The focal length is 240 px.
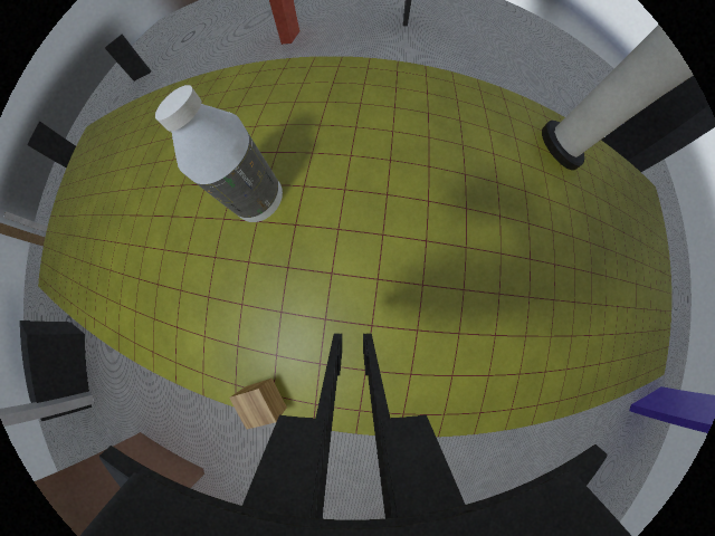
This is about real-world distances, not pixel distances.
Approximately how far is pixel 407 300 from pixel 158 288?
30.6 centimetres

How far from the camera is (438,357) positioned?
0.736ft

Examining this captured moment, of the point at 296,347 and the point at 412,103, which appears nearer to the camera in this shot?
the point at 296,347

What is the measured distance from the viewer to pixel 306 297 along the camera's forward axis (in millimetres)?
234

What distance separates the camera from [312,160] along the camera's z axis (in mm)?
257

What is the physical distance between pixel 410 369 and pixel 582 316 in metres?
0.261

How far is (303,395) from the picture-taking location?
0.219 m

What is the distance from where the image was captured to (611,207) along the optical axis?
251 mm

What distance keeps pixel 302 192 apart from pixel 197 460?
141.2 cm

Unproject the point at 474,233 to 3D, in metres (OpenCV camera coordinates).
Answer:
(0.128, -0.037, 0.243)

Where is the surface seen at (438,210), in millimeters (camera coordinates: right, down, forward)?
(88, -62, 247)

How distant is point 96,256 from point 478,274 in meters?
0.590

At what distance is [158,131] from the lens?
27.6cm

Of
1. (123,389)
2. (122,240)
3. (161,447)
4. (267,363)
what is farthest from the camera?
(123,389)

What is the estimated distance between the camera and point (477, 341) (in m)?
0.226

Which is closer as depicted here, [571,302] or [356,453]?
[571,302]

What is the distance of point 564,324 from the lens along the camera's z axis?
0.740 feet
